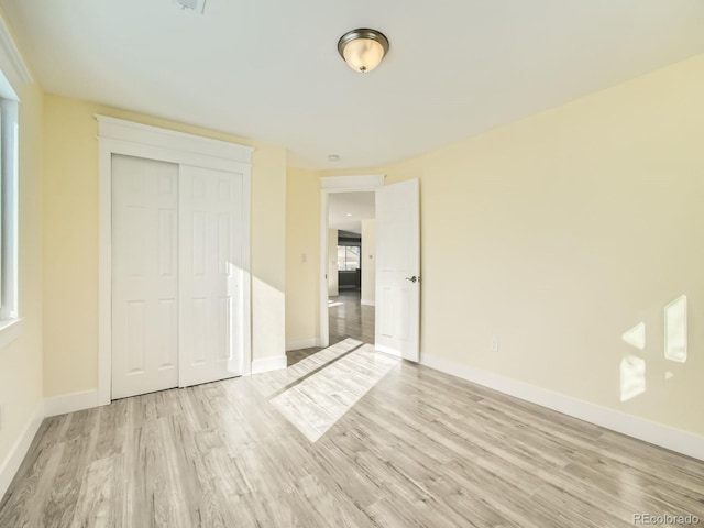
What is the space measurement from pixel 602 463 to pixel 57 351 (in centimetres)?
384

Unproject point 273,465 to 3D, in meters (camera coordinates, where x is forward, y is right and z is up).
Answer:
(1.82, -0.46, -1.19)

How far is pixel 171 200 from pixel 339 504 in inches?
108

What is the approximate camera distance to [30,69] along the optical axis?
2023 mm

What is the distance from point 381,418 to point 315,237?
2.63 metres

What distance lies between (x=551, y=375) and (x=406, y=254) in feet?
6.25

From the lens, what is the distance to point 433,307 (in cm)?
356

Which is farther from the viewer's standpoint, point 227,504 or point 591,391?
point 591,391

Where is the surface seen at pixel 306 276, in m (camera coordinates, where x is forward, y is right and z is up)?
(4.30, -0.64, -0.18)

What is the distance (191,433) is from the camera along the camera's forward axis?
84.4 inches

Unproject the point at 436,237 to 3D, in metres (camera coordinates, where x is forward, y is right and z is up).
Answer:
(3.55, 0.97, 0.31)

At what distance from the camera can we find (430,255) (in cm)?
361

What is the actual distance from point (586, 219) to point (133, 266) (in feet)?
12.3

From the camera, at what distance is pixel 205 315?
3000 millimetres

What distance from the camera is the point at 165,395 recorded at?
8.98 feet

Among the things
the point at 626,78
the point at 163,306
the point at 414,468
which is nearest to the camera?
the point at 414,468

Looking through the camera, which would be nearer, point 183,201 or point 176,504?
point 176,504

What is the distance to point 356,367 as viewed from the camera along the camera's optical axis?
3490 millimetres

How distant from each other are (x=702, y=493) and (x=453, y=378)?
179 cm

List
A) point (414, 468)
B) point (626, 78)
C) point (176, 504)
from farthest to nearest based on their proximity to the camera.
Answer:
point (626, 78), point (414, 468), point (176, 504)

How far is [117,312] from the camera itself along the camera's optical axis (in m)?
2.62

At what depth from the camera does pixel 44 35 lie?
1.75 meters

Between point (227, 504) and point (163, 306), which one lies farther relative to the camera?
point (163, 306)
